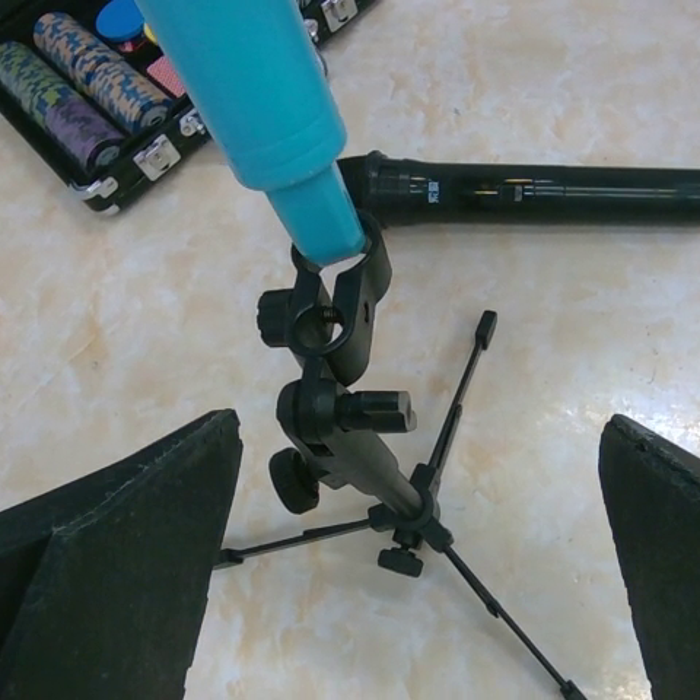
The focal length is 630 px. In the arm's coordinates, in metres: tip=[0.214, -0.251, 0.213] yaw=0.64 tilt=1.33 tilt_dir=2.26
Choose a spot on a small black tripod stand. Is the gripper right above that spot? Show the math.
Small black tripod stand: pixel (336, 419)
Spot straight below the gripper: (496, 555)
Offset right in the picture ~ -0.022 m
Offset up in the picture ~ 0.008 m
Picture right, in the arm's axes = (cos(yaw), sin(yaw)) = (cos(0.64), sin(0.64)) = (0.802, 0.597)
Picture up, in the arm's axes = (-sin(yaw), cos(yaw)) = (-0.597, 0.802)
Move = offset right * picture right + offset up * picture up = -0.022 * (0.802, 0.597) + 0.008 * (-0.597, 0.802) = (-0.022, -0.007) m
New position = tip + move = (0.214, -0.251) + (-0.022, -0.007) = (0.192, -0.258) m
Distance to move = sqrt((-0.022)**2 + (-0.007)**2) = 0.023 m
Lined up (within 0.02 m)? 0.023 >= 0.02, so no
